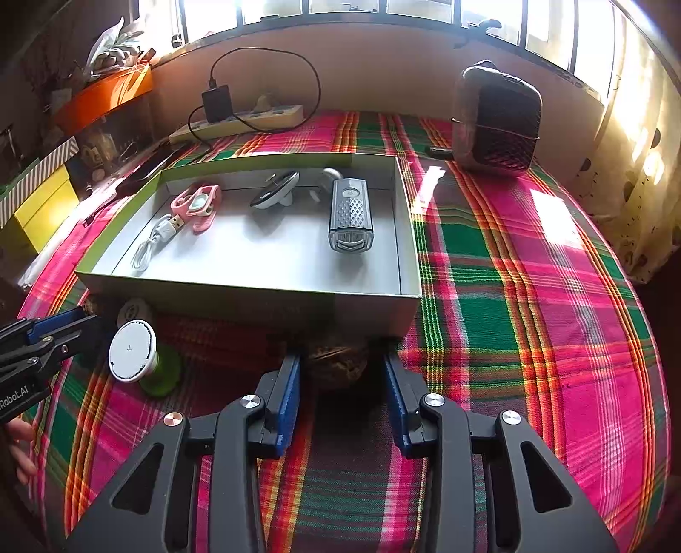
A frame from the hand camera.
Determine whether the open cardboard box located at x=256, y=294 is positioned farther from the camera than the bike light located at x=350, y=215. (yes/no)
No
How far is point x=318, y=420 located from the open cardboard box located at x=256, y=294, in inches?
2.5 inches
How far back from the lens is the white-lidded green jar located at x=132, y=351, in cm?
9.5 centimetres
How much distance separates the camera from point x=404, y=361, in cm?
12.3 centimetres
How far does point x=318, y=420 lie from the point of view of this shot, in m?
0.108 metres
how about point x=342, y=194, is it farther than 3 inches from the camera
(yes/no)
Yes
